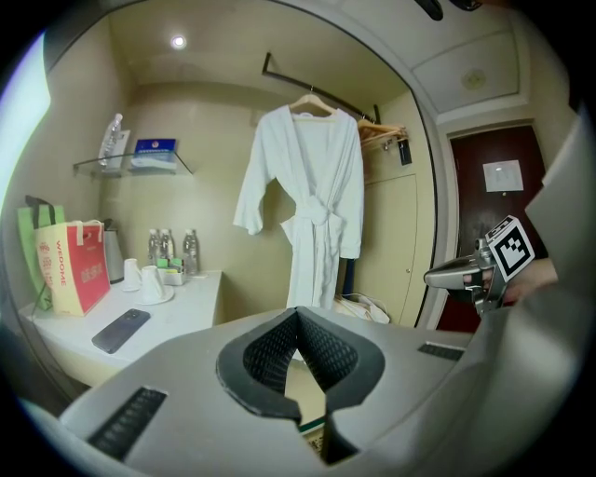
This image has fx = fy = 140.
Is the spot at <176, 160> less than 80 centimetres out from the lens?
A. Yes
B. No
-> A
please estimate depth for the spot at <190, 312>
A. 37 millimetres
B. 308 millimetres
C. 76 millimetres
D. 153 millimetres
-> B
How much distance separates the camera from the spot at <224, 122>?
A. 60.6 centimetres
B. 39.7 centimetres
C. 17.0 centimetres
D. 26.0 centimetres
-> A
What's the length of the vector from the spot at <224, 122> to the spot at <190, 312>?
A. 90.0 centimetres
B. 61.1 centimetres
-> A
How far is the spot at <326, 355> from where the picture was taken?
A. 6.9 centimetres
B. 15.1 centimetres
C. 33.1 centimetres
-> A
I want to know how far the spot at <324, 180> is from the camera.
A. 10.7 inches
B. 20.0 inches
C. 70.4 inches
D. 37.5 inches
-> B
